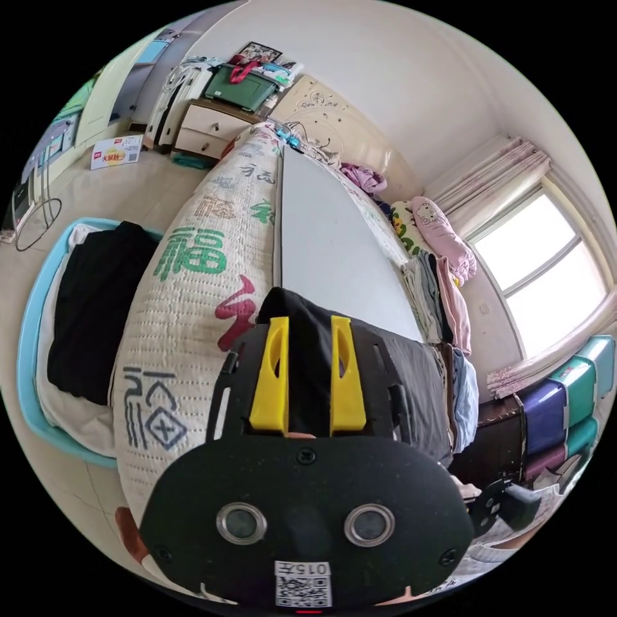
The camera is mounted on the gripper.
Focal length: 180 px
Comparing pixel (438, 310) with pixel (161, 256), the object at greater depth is pixel (438, 310).
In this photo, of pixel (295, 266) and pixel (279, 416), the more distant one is pixel (295, 266).
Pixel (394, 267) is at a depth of seventy centimetres.
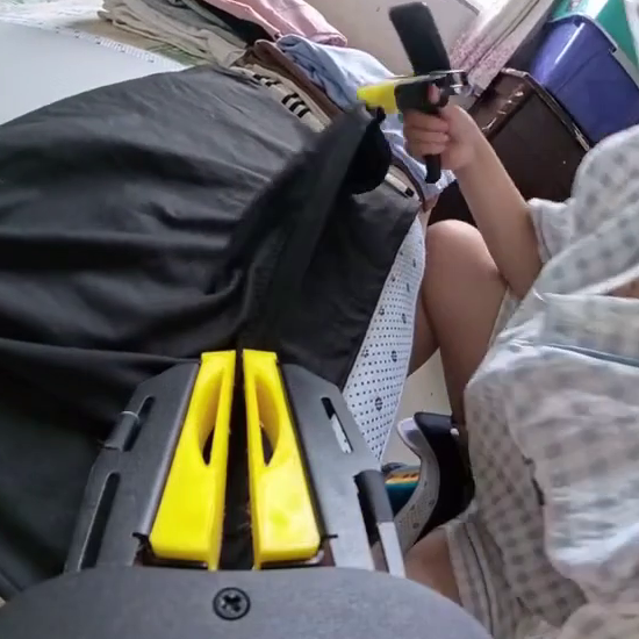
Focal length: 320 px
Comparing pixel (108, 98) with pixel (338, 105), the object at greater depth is pixel (338, 105).
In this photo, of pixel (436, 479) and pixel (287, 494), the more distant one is pixel (436, 479).
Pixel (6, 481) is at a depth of nine centimetres.
